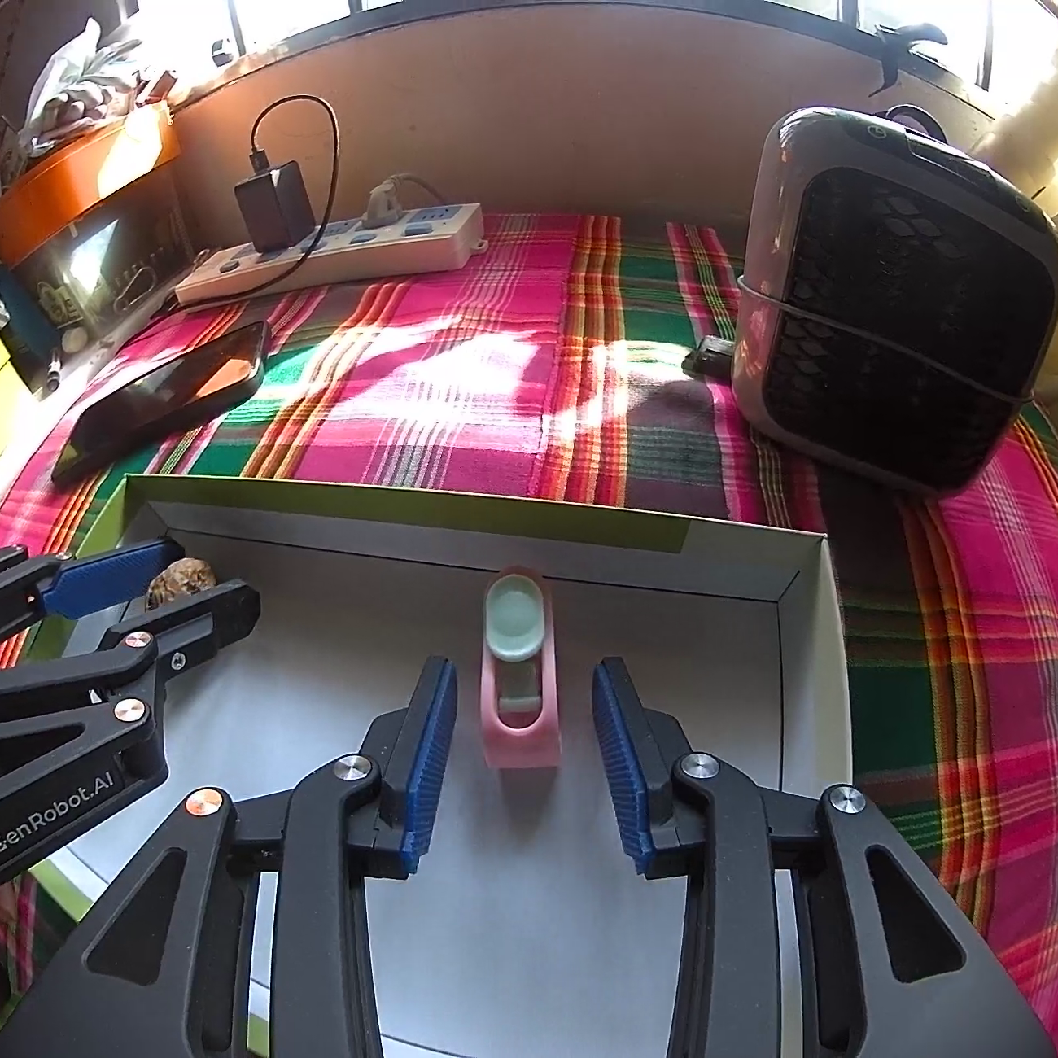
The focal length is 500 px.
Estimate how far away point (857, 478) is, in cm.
16.6
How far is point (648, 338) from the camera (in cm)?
22.5
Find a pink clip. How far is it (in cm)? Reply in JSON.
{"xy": [521, 703], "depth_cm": 11.2}
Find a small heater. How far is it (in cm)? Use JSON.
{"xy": [905, 284], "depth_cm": 10.0}
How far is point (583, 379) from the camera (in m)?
0.207
